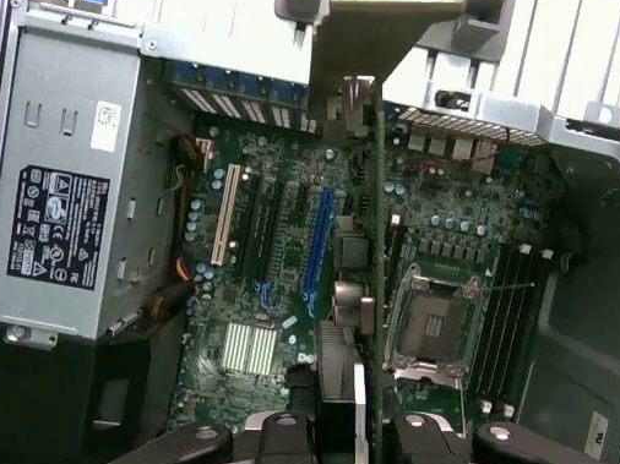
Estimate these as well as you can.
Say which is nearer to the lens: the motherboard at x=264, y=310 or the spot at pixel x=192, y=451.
the spot at pixel x=192, y=451

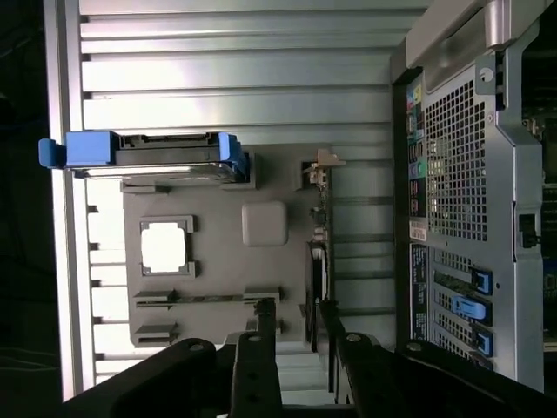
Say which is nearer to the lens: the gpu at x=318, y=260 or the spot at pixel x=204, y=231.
the gpu at x=318, y=260

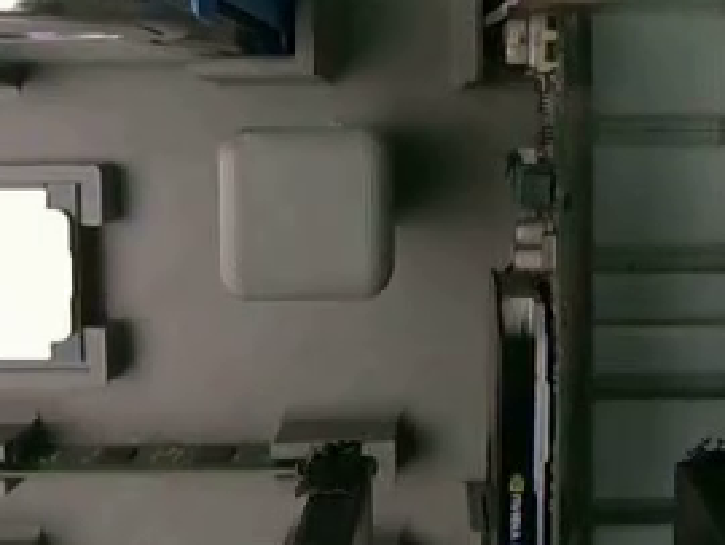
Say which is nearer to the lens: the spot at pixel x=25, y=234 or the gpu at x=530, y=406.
the gpu at x=530, y=406

